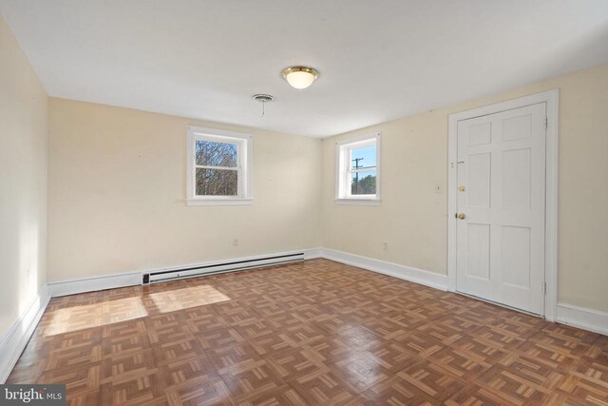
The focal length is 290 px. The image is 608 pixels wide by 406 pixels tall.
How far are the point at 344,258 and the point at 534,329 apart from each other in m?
2.96

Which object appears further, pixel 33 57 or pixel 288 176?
pixel 288 176

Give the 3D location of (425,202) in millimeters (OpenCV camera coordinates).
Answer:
(1650, -13, 3967)

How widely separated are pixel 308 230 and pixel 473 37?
405cm

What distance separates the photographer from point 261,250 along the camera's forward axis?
16.4ft

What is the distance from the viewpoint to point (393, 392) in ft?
5.66

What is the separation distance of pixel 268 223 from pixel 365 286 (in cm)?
204

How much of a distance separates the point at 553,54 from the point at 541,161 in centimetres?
99

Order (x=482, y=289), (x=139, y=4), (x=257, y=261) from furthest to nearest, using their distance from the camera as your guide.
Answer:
1. (x=257, y=261)
2. (x=482, y=289)
3. (x=139, y=4)

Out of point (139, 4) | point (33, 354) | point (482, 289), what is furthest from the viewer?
point (482, 289)

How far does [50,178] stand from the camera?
338cm

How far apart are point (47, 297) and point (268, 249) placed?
290cm

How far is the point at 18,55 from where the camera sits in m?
2.25

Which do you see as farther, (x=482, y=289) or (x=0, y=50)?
(x=482, y=289)

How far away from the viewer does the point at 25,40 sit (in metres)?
2.20

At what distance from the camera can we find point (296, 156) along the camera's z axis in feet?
17.8

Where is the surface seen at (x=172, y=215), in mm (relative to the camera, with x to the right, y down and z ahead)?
(-1880, 176, 4160)

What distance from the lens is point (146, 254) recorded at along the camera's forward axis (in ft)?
13.0

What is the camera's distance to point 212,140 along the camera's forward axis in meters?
4.60

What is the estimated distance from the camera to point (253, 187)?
4.89 metres

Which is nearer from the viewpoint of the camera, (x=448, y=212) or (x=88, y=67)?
(x=88, y=67)

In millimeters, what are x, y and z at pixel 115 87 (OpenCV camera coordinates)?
(-2018, -1230, 3115)

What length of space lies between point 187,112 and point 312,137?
239 cm
